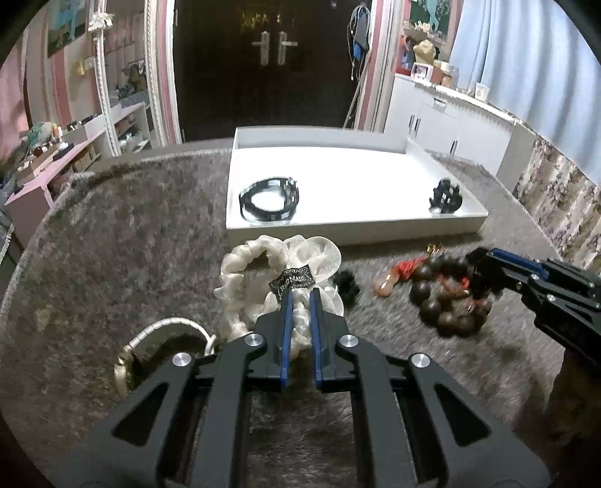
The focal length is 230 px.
Q: Work out how far the grey furry counter located at (132, 240) is from the cream fabric scrunchie located at (259, 270). Measure in cm. Leave out the unit.
A: 16.7
Q: What is the depth value of the point at (321, 260)? Measure in cm. Leave out the unit.
A: 14.6
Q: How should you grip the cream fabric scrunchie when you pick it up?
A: Pinch the fabric gently.
Q: Say which is nearer to the lens: the point at (480, 254) or the point at (308, 252).
A: point at (308, 252)
Q: Which would the camera see as farther away: the cream fabric scrunchie located at (259, 270) or the grey furry counter located at (132, 240)?
A: grey furry counter
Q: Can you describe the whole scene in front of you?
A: I see a grey furry surface holding a shallow white tray and several hair ties and bracelet-like accessories, with my gripper jaws reaching in from the bottom and another gripper at the right. Behind it is a room with dark double doors, striped walls, a white cabinet and a pale blue curtain.
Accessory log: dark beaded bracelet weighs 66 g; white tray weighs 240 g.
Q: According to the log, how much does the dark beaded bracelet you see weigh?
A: The dark beaded bracelet weighs 66 g.
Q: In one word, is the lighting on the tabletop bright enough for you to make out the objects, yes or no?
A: Yes
